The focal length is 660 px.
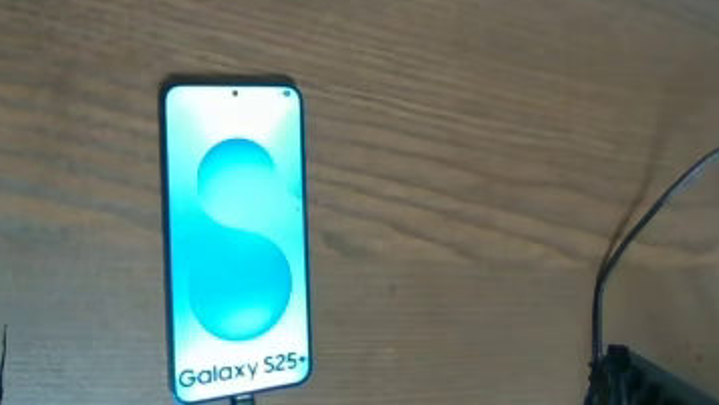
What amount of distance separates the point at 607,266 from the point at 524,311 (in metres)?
0.08

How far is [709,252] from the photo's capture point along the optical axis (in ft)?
1.78

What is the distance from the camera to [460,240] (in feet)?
1.35

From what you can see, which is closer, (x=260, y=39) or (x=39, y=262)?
(x=39, y=262)

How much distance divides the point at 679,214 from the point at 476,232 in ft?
0.65

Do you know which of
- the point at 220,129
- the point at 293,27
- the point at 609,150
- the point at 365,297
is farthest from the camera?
the point at 609,150

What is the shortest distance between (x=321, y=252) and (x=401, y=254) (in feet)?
0.18

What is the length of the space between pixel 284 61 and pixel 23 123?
0.447 ft

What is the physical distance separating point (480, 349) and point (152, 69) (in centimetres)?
26.1

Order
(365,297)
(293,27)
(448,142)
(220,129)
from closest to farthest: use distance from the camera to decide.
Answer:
(220,129) → (293,27) → (365,297) → (448,142)

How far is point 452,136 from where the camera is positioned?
40.6 centimetres

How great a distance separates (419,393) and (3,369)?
0.755 ft

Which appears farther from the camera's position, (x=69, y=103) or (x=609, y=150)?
(x=609, y=150)

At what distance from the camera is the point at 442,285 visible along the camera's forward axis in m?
0.41

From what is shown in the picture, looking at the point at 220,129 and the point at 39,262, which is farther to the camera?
the point at 220,129

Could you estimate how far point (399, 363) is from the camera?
0.39m

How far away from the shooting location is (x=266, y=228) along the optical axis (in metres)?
0.33

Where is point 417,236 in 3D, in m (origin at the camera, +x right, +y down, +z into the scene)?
(0.033, 0.020, 0.396)

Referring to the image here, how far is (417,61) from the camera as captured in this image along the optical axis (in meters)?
0.39

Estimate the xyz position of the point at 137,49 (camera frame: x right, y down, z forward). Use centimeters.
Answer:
(-10.8, -7.4, 30.5)

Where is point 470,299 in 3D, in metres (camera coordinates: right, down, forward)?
(0.067, 0.059, 0.418)

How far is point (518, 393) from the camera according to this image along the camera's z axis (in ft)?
1.45

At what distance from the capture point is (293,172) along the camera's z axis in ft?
1.12
